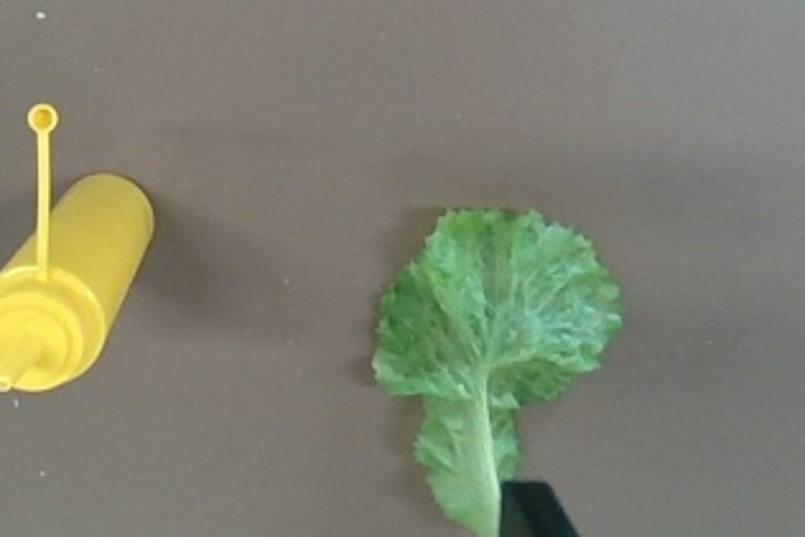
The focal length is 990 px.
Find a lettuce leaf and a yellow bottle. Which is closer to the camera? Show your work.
Lettuce leaf: pixel (508, 306), depth ≈ 48.1 cm
Yellow bottle: pixel (42, 319), depth ≈ 34.1 cm
Depths: 34.1 < 48.1
Closer to the camera: yellow bottle
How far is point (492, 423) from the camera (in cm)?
49.3
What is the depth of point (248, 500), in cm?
52.7
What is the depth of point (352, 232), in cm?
49.4
